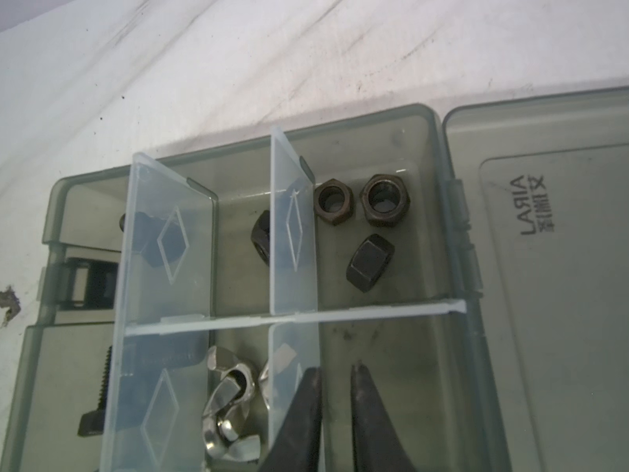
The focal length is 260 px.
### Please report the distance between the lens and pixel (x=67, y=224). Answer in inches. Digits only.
5.8

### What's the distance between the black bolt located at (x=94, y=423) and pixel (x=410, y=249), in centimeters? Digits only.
17.8

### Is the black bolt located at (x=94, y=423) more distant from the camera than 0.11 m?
yep

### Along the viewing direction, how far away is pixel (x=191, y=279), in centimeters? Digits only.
14.7

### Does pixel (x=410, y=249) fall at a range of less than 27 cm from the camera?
yep

